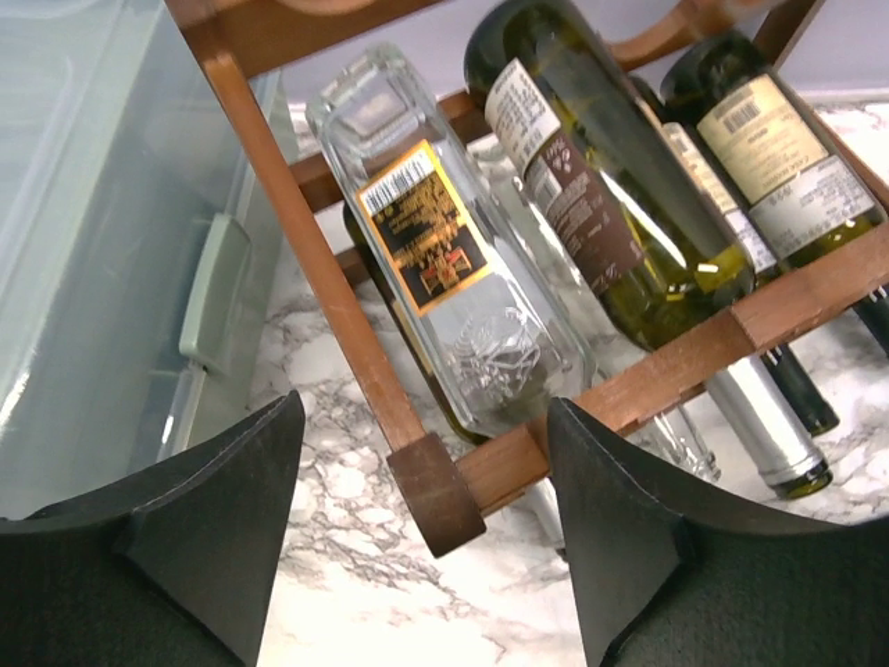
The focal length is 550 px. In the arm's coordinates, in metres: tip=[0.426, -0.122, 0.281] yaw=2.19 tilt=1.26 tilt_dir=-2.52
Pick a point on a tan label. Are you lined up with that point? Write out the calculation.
Tan label: at (754, 132)
Going straight down, the gripper lands at: (425, 412)
Gap right in the picture ≈ 0.233 m
Gap up in the picture ≈ 0.256 m
Picture right, in the arm's axes = (cos(yaw), sin(yaw)) = (cos(2.19), sin(2.19)) = (-0.580, 0.814)
Picture up, in the arm's axes = (-sin(yaw), cos(yaw)) = (-0.814, -0.580)
Move = gap right · picture right + gap up · picture up = 0.233 · (-0.580, 0.814) + 0.256 · (-0.814, -0.580) = (-0.344, 0.041) m
Target = tip + move = (0.426, -0.122) + (-0.344, 0.041) = (0.082, -0.081) m
Distance to move = √((-0.344)² + 0.041²) = 0.346 m
Lined up (within 0.02 m)? 0.346 ≥ 0.02, so no
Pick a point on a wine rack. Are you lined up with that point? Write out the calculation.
Wine rack: at (239, 40)
Going straight down, the gripper lands at: (425, 412)
Gap right in the picture ≈ -0.078 m
Gap up in the picture ≈ 0.156 m
Picture right, in the arm's axes = (cos(yaw), sin(yaw)) = (cos(2.19), sin(2.19)) = (-0.580, 0.814)
Picture up, in the arm's axes = (-sin(yaw), cos(yaw)) = (-0.814, -0.580)
Move = gap right · picture right + gap up · picture up = -0.078 · (-0.580, 0.814) + 0.156 · (-0.814, -0.580) = (-0.082, -0.154) m
Target = tip + move = (0.426, -0.122) + (-0.082, -0.154) = (0.344, -0.276) m
Distance to move = √((-0.082)² + (-0.154)²) = 0.174 m
Lined up (within 0.02 m)? 0.174 ≥ 0.02, so no
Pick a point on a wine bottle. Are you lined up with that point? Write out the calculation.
Wine bottle: at (785, 368)
Going straight down, the gripper lands at: (425, 412)
Gap right in the picture ≈ 0.240 m
Gap up in the picture ≈ 0.085 m
Picture right, in the arm's axes = (cos(yaw), sin(yaw)) = (cos(2.19), sin(2.19)) = (-0.580, 0.814)
Picture up, in the arm's axes = (-sin(yaw), cos(yaw)) = (-0.814, -0.580)
Move = gap right · picture right + gap up · picture up = 0.240 · (-0.580, 0.814) + 0.085 · (-0.814, -0.580) = (-0.208, 0.146) m
Target = tip + move = (0.426, -0.122) + (-0.208, 0.146) = (0.218, 0.024) m
Distance to move = √((-0.208)² + 0.146²) = 0.254 m
Lined up (within 0.02 m)? 0.254 ≥ 0.02, so no
